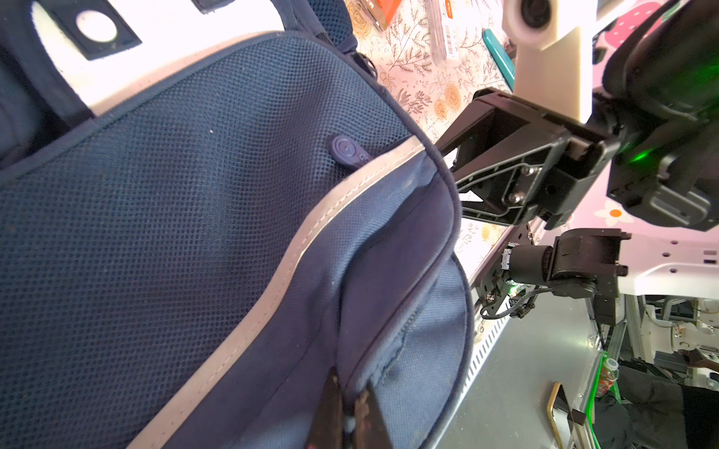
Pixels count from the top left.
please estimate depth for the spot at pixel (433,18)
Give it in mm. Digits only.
355
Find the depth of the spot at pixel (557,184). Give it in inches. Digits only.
6.5
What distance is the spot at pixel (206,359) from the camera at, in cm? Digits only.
10.2
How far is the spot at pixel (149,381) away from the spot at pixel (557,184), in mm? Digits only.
238
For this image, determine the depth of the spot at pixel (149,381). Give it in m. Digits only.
0.095
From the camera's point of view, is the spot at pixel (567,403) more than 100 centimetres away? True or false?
false
